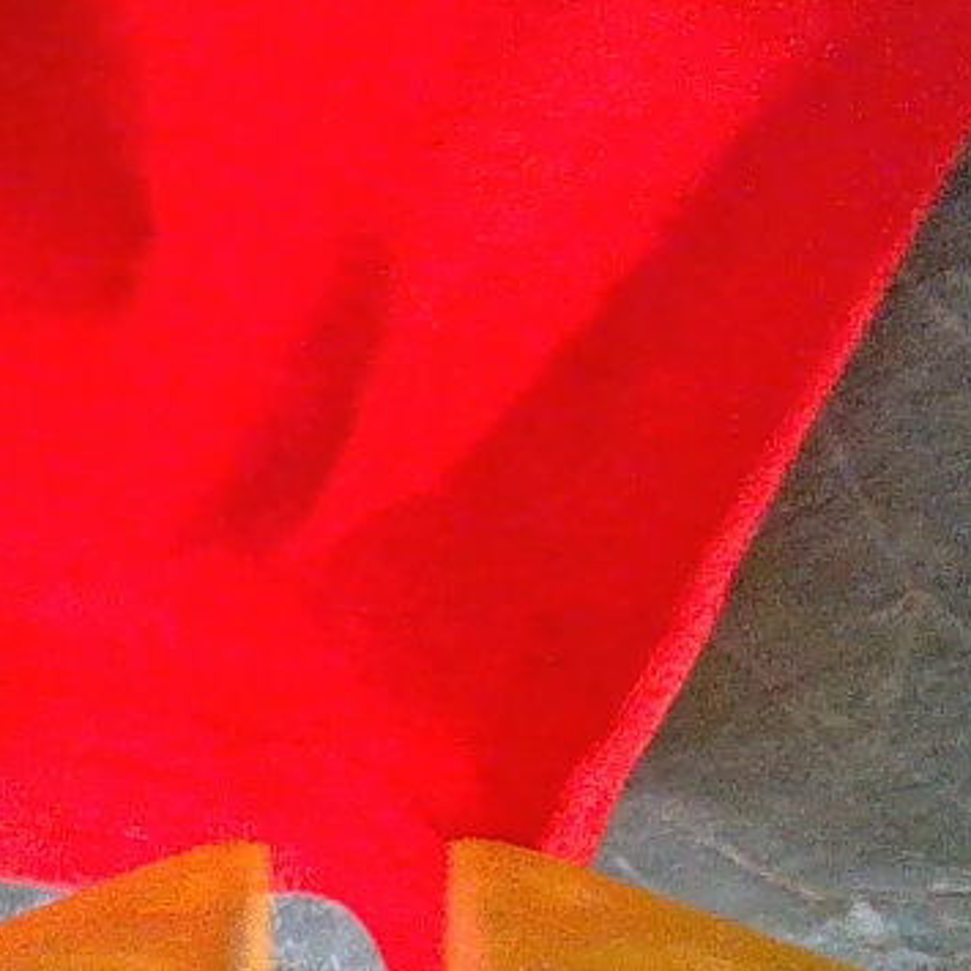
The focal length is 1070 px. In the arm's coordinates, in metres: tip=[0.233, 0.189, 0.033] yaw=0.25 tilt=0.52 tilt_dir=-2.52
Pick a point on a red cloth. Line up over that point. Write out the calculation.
Red cloth: at (239, 310)
Where the gripper would land: (418, 788)
Offset right in the image ≈ -0.017 m
Offset up in the image ≈ 0.047 m
Image right, in the arm's axes = (cos(yaw), sin(yaw)) = (cos(0.25), sin(0.25)) = (0.969, 0.247)
Image up, in the arm's axes = (-sin(yaw), cos(yaw)) = (-0.247, 0.969)
Move = offset right · image right + offset up · image up = -0.017 · (0.969, 0.247) + 0.047 · (-0.247, 0.969) = (-0.028, 0.041) m
Goal = tip + move = (0.233, 0.189) + (-0.028, 0.041) = (0.205, 0.230) m
Length of the move = √((-0.028)² + 0.041²) = 0.050 m
Lined up to begin with (within 0.02 m)? 0.050 ≥ 0.02, so no
